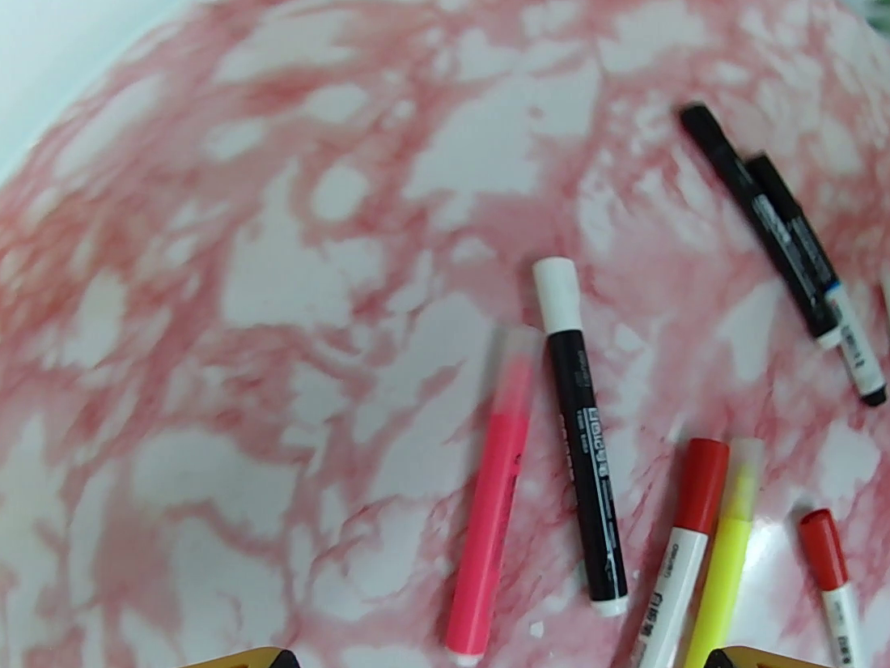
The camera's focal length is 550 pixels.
<question>With y measured upward from the image's bottom edge, is the y of the red-capped pen @ [655, 611] less than the y of the pink pen @ [490, 497]?</question>
<answer>Yes.</answer>
<question>Does dragging the red-capped pen @ [655, 611] rightward take it away from the middle of the image?</question>
<answer>Yes.</answer>
<question>Which of the two gets the smaller horizontal pixel coordinate, the pink pen @ [490, 497] or the yellow pen @ [721, 580]?</question>
<answer>The pink pen.</answer>
<question>Using the usual image convention with the origin at the top-left corner, which has a smaller row index: the pink pen @ [490, 497] or the red-capped pen @ [655, 611]?</question>
<answer>The pink pen.</answer>
<question>Suppose the pink pen @ [490, 497] gets towed away from the red-capped pen @ [655, 611]. Which side of the pink pen @ [490, 497] is at the back, right or left?</question>
<answer>Right.</answer>
